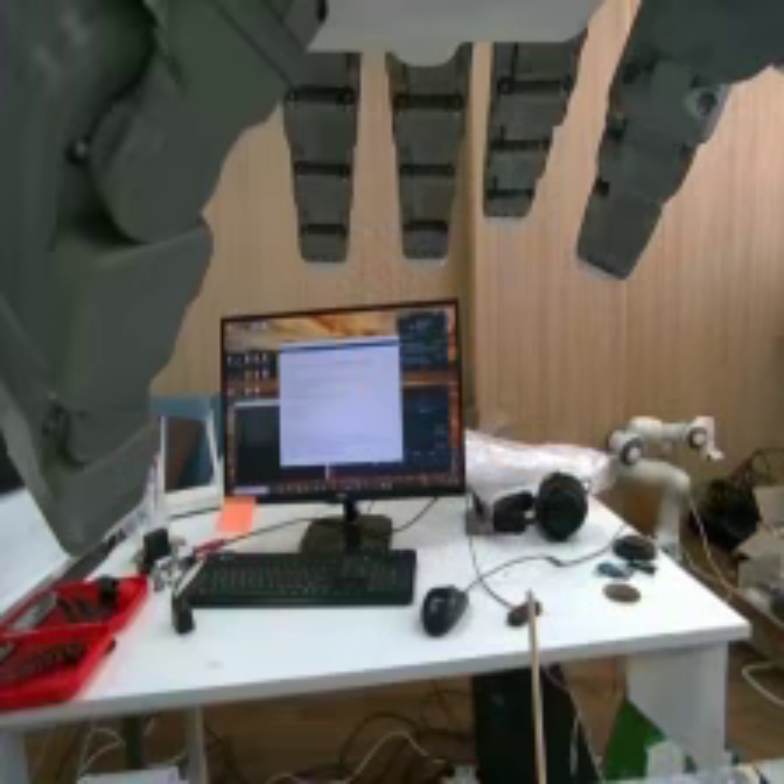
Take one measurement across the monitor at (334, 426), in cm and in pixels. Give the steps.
True span ≈ 51.6 cm
Endpoints: (227, 430), (461, 422)
Span in the image = √((461 - 227)² + (430 - 422)²) = 234 px
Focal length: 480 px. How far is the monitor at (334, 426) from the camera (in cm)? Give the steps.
Depth = focal length · true span / span in the image = 480 · 51.6 / 234 = 105.8 cm
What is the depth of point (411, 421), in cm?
103.5
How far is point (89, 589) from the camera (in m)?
0.882
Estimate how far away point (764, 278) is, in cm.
272.4
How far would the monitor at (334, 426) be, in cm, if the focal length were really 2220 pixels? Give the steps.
Depth = focal length · true span / span in the image = 2220 · 51.6 / 234 = 489.5 cm
